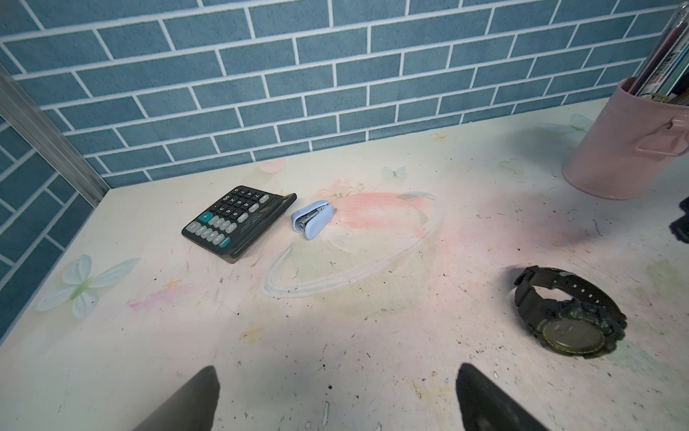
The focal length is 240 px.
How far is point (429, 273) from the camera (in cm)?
27.9
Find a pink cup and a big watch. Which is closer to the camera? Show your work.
Pink cup: at (613, 166), depth ≈ 30.1 cm
Big watch: at (577, 327), depth ≈ 19.9 cm
Comparison: 19.9 < 30.1
Closer: big watch
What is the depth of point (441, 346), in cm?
22.9
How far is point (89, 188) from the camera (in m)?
0.46
